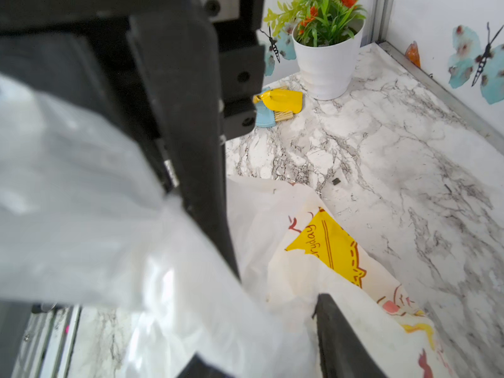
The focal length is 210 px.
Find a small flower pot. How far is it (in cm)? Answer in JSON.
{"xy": [327, 63], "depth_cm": 37.6}
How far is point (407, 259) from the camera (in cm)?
27.7
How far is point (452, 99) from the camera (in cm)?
40.5
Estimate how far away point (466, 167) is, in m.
0.321
